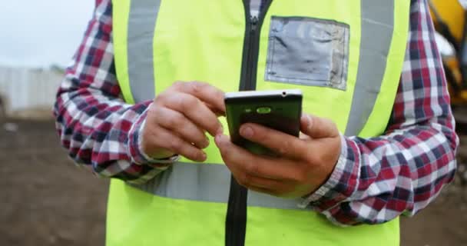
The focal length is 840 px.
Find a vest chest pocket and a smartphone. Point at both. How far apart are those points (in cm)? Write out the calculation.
Vest chest pocket: pixel (308, 52), depth ≈ 97.8 cm
Smartphone: pixel (263, 114), depth ≈ 78.3 cm
Offset across the image ≈ 9.5 cm
Depth offset = 97.8 - 78.3 = 19.5 cm
Distance = sqrt(offset across the image^2 + depth offset^2) = sqrt(9.5^2 + 19.5^2) = 21.7 cm
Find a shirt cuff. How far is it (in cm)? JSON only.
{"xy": [338, 180], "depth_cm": 87.6}
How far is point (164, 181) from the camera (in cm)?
98.4
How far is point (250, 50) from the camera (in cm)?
97.8
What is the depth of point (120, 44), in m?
1.029
